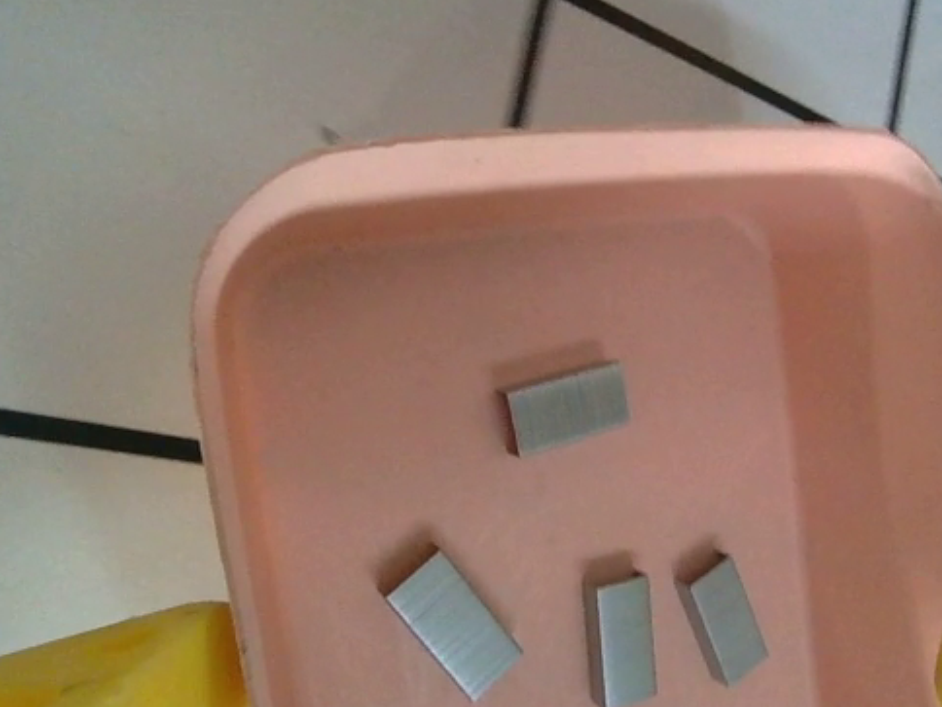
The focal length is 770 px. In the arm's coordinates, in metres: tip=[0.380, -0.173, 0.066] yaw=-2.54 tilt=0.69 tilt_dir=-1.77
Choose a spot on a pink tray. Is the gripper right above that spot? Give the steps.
Pink tray: at (849, 281)
Spot straight below the gripper: (445, 553)
Gap right in the picture: about 0.078 m
Gap up in the picture: about 0.050 m
Picture right, in the arm's axes = (cos(yaw), sin(yaw)) = (cos(-2.54), sin(-2.54)) = (-0.824, -0.566)
Picture up, in the arm's axes = (-sin(yaw), cos(yaw)) = (0.566, -0.824)
Move = gap right * picture right + gap up * picture up = 0.078 * (-0.824, -0.566) + 0.050 * (0.566, -0.824) = (-0.036, -0.085) m
New position = tip + move = (0.380, -0.173) + (-0.036, -0.085) = (0.344, -0.258) m
Distance to move = sqrt((-0.036)^2 + (-0.085)^2) = 0.092 m
Lined up (within 0.02 m)? 0.092 >= 0.02, so no
